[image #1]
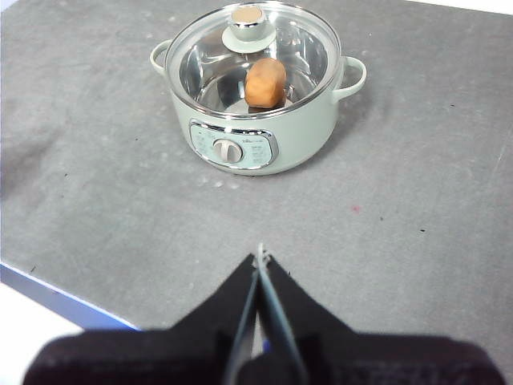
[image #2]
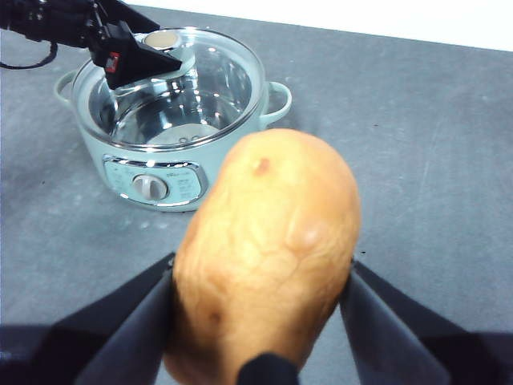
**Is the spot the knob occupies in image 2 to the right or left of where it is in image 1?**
left

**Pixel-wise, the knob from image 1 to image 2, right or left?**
left

